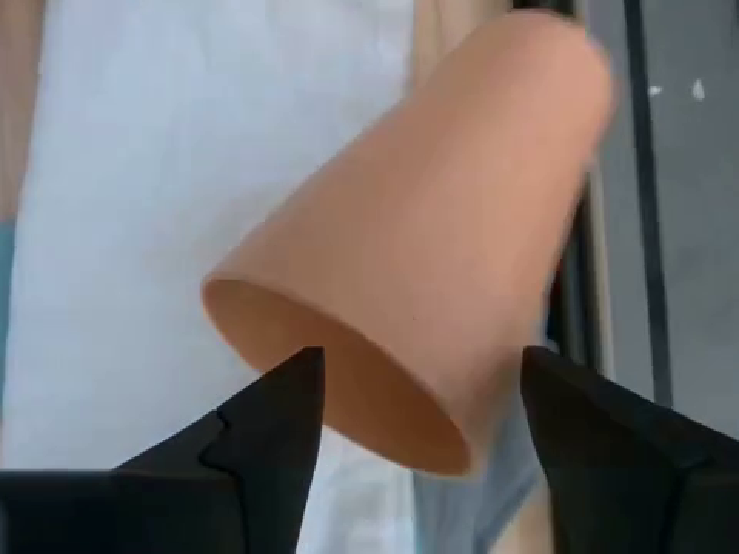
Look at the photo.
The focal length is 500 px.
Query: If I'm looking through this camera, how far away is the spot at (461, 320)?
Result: about 4.1 in
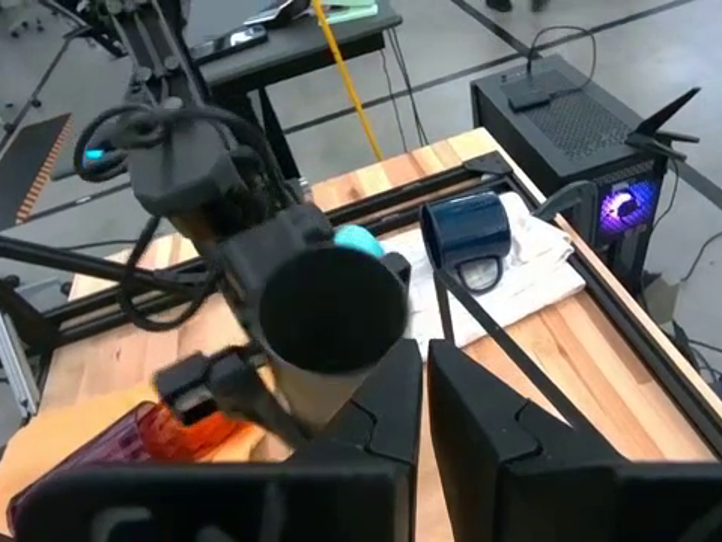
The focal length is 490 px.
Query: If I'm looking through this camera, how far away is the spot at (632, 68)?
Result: about 95.9 in
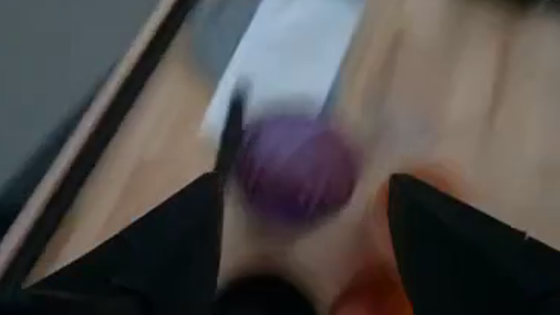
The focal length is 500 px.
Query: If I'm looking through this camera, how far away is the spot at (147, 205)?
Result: about 20.4 in
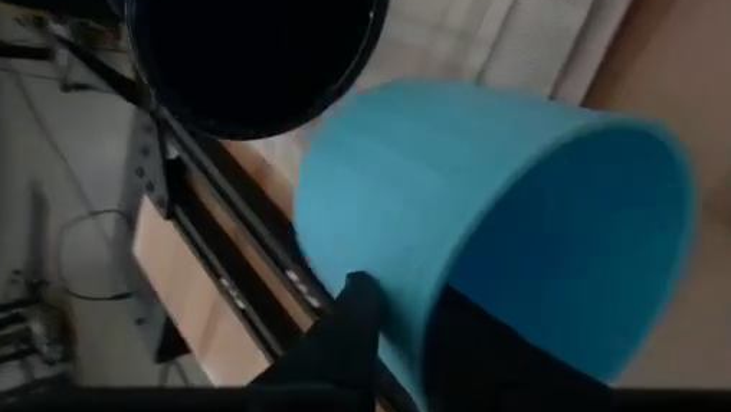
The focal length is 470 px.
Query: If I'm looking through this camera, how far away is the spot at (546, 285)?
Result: about 5.7 in
